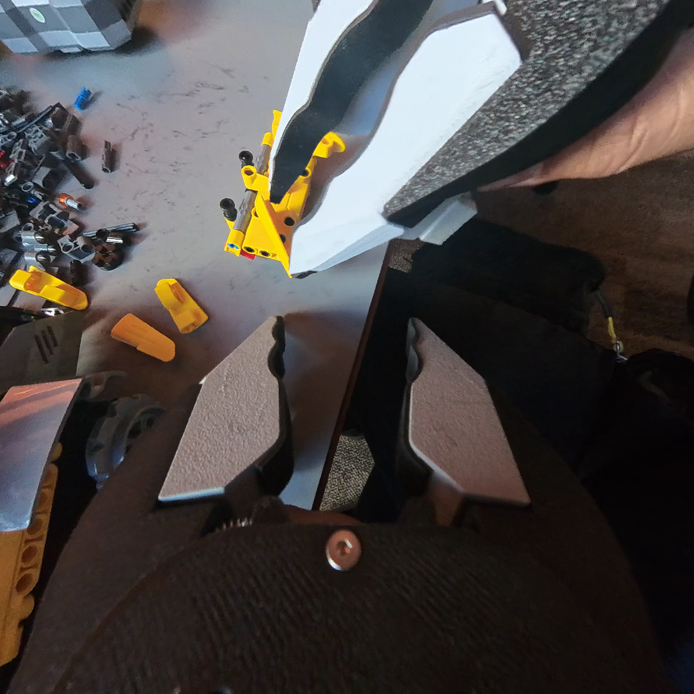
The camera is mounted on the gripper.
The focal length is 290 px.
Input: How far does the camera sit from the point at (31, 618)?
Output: Approx. 9.7 cm.
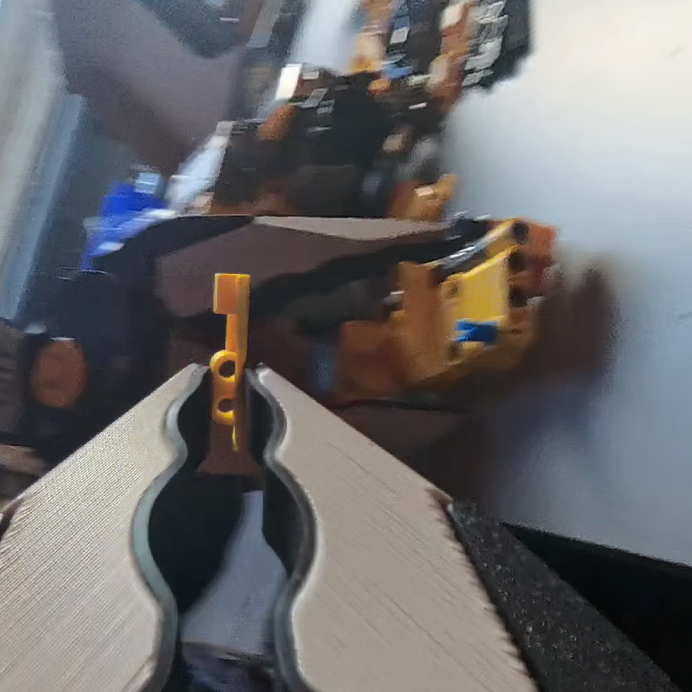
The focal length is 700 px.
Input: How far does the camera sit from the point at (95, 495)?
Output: Approx. 9.2 cm.
